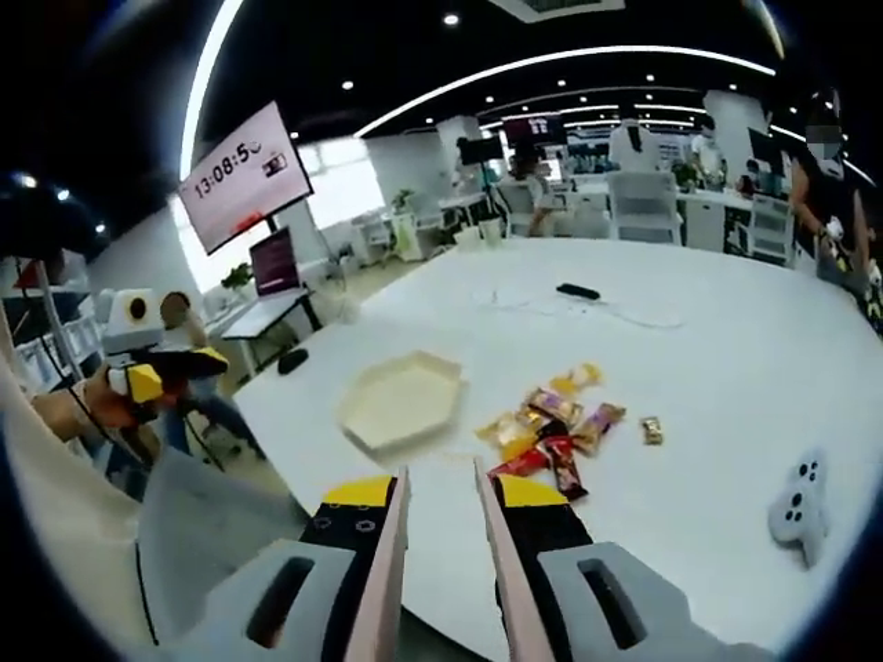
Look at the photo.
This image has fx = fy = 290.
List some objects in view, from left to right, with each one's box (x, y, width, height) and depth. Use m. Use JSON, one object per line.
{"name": "large display screen", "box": [179, 102, 134, 152], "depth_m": 0.649}
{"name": "black computer mouse", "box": [277, 348, 32, 27], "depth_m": 0.705}
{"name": "beige hexagonal tray", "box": [338, 350, 126, 101], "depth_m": 0.484}
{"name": "white cup", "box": [454, 226, 28, 25], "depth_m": 1.177}
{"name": "yellow candy packet", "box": [476, 412, 62, 50], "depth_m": 0.346}
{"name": "white cup", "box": [479, 218, 23, 29], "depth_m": 1.060}
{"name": "red candy packet", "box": [487, 448, 62, 29], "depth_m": 0.310}
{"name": "white office chair", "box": [494, 182, 40, 55], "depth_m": 1.977}
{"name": "large display screen", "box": [502, 114, 65, 32], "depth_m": 2.151}
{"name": "red candy packet", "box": [544, 437, 44, 64], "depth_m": 0.312}
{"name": "yellow candy packet", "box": [549, 363, 54, 34], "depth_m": 0.401}
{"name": "white office chair", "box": [557, 193, 54, 46], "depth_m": 2.256}
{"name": "white office chair", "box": [607, 171, 76, 74], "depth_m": 1.360}
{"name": "small gold candy", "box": [640, 417, 24, 28], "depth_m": 0.288}

